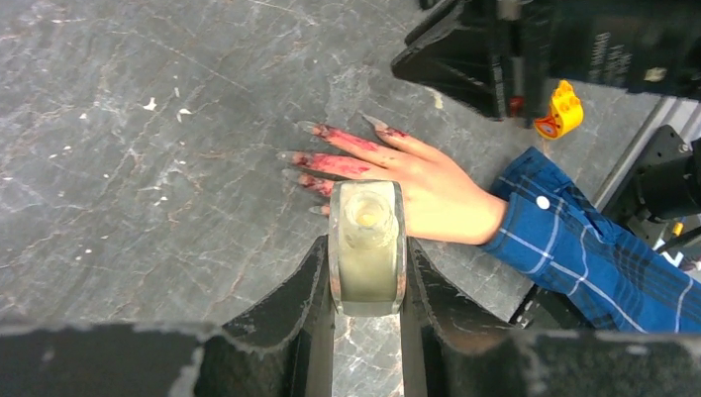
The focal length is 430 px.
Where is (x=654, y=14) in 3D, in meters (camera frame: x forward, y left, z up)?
(0.152, -0.114, 0.069)

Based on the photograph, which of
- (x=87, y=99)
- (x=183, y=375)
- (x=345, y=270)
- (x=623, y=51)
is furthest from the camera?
(x=87, y=99)

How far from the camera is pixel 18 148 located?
31.3cm

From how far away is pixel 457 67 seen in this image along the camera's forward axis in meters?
0.233

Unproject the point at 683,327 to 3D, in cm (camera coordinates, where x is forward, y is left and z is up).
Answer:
(39.0, -32.0, -12.4)

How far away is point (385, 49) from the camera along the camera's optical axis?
0.415 m

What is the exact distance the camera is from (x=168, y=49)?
356 millimetres

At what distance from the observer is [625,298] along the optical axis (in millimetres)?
380

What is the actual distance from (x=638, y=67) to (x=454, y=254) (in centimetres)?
25.2

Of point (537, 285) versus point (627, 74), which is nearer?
point (627, 74)

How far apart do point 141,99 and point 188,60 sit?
0.164ft

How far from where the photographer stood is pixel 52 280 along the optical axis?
30.3cm

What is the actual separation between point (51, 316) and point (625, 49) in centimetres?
36.6

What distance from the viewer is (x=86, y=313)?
305 millimetres

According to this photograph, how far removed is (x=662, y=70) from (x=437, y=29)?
0.112 m

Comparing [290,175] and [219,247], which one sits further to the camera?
[290,175]

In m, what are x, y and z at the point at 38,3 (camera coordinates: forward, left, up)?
(0.335, 0.237, 0.148)

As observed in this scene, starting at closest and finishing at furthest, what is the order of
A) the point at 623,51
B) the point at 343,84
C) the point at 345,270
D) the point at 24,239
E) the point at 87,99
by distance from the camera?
the point at 345,270 → the point at 623,51 → the point at 24,239 → the point at 87,99 → the point at 343,84

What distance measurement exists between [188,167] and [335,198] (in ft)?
0.822

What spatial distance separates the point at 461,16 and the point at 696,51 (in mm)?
93

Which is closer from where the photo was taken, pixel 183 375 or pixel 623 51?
pixel 183 375

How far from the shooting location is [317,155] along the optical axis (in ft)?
1.170

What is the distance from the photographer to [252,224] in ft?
1.141
